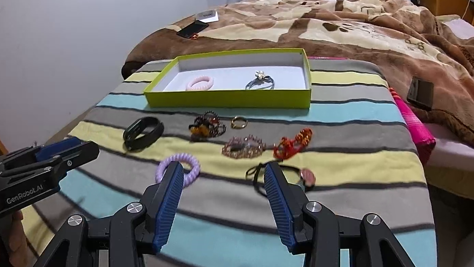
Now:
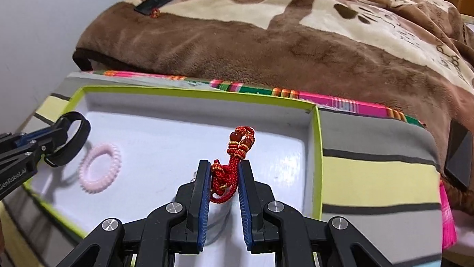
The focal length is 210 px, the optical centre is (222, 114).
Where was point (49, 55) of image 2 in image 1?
[85, 75]
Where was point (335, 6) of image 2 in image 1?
[323, 25]
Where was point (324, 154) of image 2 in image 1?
[311, 70]
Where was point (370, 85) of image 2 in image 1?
hidden
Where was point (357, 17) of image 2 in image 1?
[338, 29]
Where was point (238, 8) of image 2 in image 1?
[256, 31]
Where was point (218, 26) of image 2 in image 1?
[244, 42]
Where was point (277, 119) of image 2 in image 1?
[287, 59]
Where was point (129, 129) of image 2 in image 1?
[212, 73]
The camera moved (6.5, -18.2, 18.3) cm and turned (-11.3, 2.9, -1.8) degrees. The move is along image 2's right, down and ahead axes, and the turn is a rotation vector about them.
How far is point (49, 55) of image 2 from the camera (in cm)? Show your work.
Same point in image 1: (85, 75)
Lens distortion: too large to triangulate
Depth ≈ 98.4 cm
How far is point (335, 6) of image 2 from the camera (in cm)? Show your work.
Same point in image 1: (323, 25)
Lens distortion: too large to triangulate
Depth ≈ 48.9 cm
